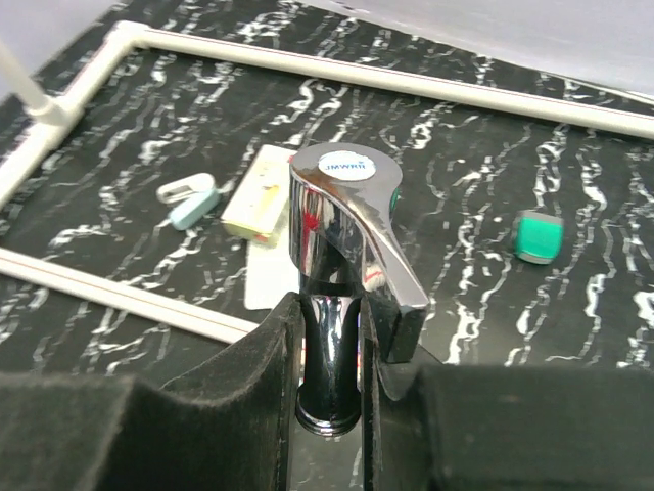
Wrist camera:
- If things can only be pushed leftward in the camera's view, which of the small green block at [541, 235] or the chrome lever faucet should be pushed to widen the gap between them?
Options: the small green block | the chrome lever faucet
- the chrome lever faucet
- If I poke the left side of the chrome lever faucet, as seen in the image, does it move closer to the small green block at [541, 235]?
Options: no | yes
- yes
